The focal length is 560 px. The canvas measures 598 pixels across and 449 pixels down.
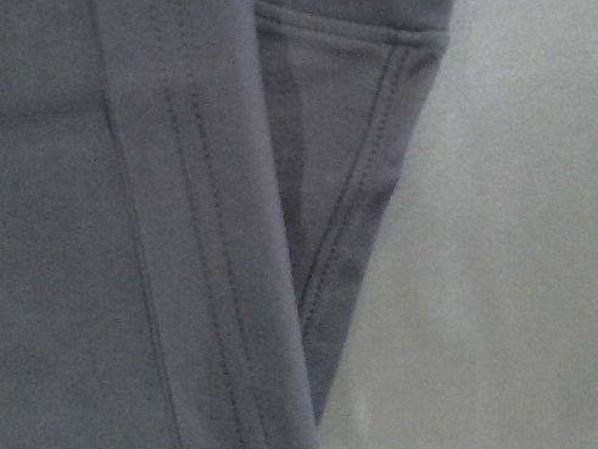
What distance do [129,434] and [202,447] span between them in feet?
0.062

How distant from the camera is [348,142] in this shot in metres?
0.150

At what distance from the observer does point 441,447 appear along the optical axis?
0.164m

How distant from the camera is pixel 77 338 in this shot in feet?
0.467

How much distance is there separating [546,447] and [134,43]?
16.0 centimetres

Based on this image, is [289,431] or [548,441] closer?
[289,431]

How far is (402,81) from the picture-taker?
15.0 cm

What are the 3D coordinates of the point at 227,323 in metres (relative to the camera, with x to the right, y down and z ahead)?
(-0.018, 0.025, 0.144)

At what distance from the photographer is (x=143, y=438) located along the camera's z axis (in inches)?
5.73

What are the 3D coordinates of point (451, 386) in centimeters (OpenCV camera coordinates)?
(4.3, 4.6, 16.3)

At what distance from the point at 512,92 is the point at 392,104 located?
0.036m

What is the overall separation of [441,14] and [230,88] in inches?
2.37

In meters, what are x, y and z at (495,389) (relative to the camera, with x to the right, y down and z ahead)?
(0.056, 0.047, 0.165)

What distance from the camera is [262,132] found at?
14.1 cm

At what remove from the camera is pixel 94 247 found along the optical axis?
0.141 metres

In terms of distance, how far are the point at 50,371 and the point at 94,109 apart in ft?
0.220

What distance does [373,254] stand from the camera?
0.511 feet

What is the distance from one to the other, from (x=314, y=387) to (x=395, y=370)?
23mm

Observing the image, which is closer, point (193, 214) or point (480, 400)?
point (193, 214)

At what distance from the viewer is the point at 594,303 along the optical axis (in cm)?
16.7

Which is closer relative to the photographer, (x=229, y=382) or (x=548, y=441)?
(x=229, y=382)
